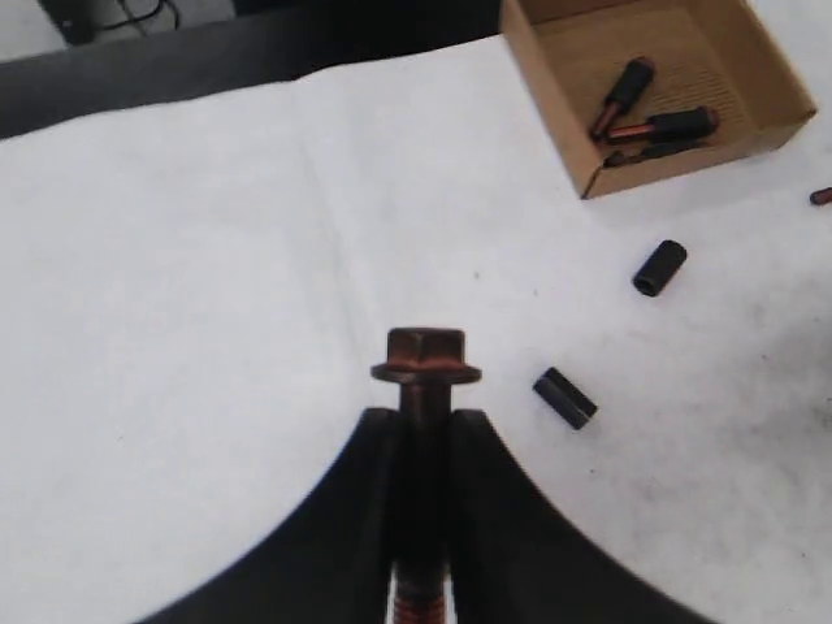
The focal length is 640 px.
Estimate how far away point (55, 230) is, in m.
0.398
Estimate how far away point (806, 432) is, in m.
0.367
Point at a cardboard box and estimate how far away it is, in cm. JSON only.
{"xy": [650, 39], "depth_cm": 47.2}
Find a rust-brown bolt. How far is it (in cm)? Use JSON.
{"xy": [425, 365], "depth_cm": 11.7}
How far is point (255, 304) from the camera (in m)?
0.385
